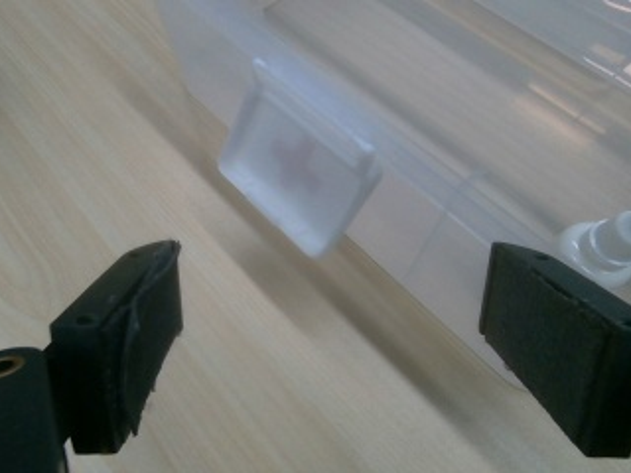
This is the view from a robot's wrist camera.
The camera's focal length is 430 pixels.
Prompt: Under 3 inches from the camera, the frosted latch at (x=298, y=182)? Reply YES or NO.
Response: NO

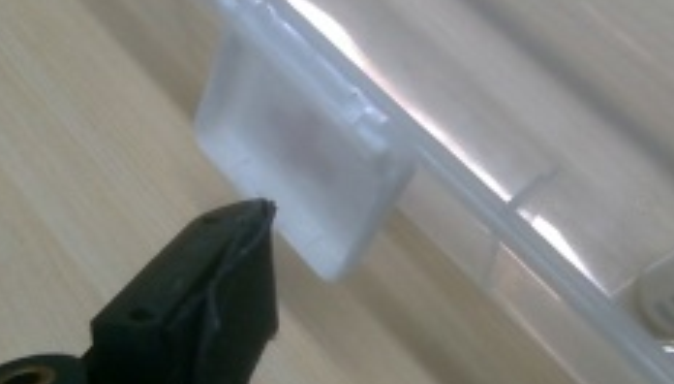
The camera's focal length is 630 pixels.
Prompt: Under 20 inches from the camera, the point at (x=85, y=338)? Reply YES or NO.
Response: YES

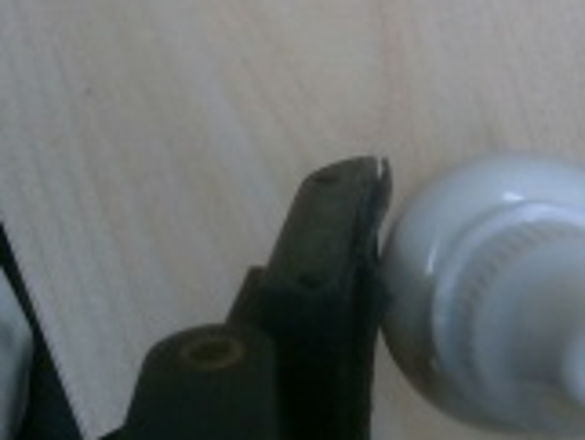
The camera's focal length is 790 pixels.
Prompt: Under 3 inches from the camera, the point at (x=30, y=74)? Reply YES or NO.
Response: NO

